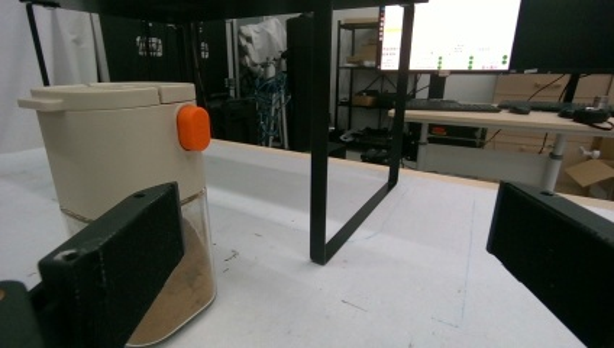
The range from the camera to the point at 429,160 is 1.67 m.
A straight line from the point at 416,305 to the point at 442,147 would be 1.59 m long.
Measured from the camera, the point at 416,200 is 0.34 m away.
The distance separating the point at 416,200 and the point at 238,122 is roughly 1.89 m.
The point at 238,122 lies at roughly 2.10 m from the camera.
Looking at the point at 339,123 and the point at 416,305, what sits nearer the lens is the point at 416,305.
